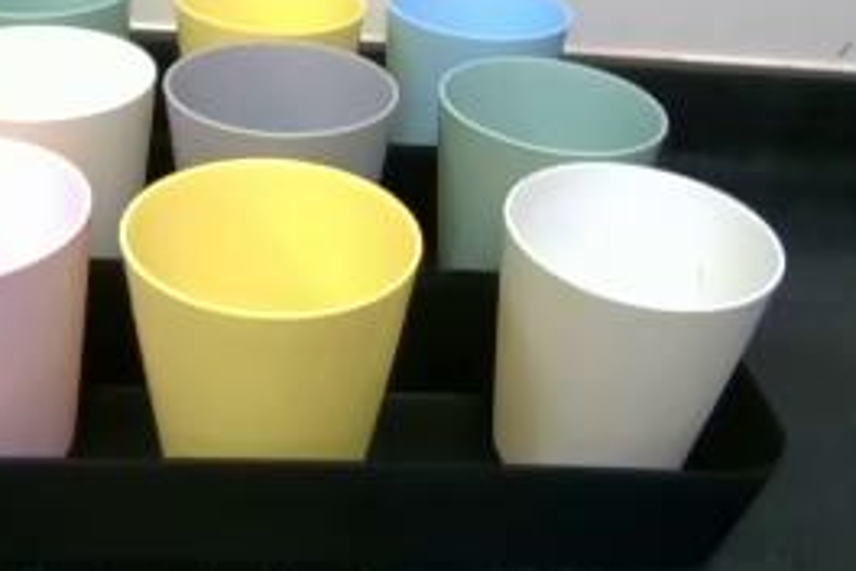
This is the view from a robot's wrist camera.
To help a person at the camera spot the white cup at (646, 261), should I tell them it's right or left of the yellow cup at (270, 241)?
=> right
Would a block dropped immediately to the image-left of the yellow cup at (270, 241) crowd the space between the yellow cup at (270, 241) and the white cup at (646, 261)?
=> no
